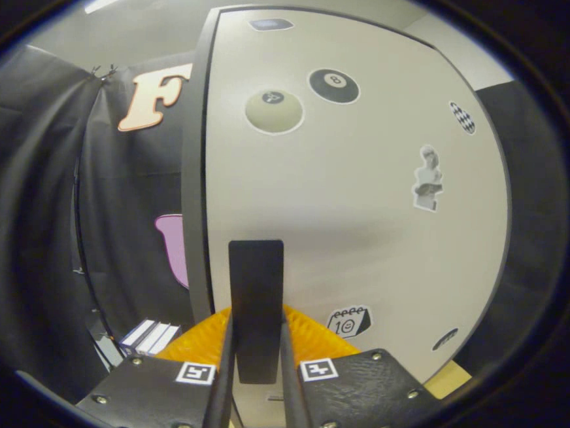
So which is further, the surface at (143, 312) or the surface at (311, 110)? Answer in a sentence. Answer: Comparing the surface at (311, 110) and the surface at (143, 312), the more distant object is the surface at (143, 312).
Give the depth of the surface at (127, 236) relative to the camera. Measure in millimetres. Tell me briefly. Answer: The surface at (127, 236) sits 529 millimeters from the camera.
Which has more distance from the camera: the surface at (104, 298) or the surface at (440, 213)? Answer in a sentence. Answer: In this photo, of the surface at (440, 213) and the surface at (104, 298), the more distant one is the surface at (104, 298).
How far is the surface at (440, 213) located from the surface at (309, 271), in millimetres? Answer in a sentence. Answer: The Euclidean distance from the surface at (440, 213) to the surface at (309, 271) measures 124 millimeters.
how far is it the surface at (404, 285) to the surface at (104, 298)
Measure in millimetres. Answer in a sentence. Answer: The direct distance between the surface at (404, 285) and the surface at (104, 298) works out to 844 millimeters.
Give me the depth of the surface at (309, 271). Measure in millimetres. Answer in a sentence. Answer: In camera coordinates, the surface at (309, 271) has a depth of 141 millimeters.
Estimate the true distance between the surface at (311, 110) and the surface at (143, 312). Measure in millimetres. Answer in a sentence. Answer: Measured point to point, the surface at (311, 110) and the surface at (143, 312) are 784 millimeters apart.
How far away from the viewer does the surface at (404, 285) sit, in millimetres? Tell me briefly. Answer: The surface at (404, 285) is at a depth of 147 millimeters.
